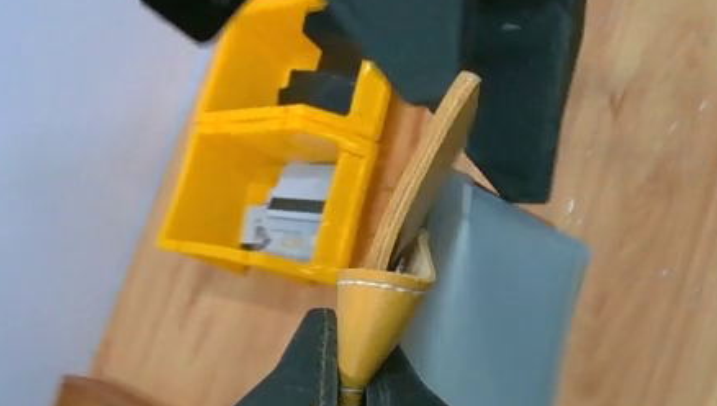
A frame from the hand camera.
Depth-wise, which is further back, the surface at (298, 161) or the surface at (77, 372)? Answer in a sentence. Depth comparison of the surface at (298, 161) and the surface at (77, 372): the farther is the surface at (77, 372).
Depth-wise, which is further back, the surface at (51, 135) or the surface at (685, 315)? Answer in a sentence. Depth comparison of the surface at (51, 135) and the surface at (685, 315): the farther is the surface at (51, 135).
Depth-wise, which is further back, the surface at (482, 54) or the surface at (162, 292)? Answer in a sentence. Depth comparison of the surface at (482, 54) and the surface at (162, 292): the farther is the surface at (162, 292).
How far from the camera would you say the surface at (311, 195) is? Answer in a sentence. The depth of the surface at (311, 195) is 61.4cm.
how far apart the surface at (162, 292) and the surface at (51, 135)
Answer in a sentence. Measured point to point, the surface at (162, 292) and the surface at (51, 135) are 19.3cm apart.
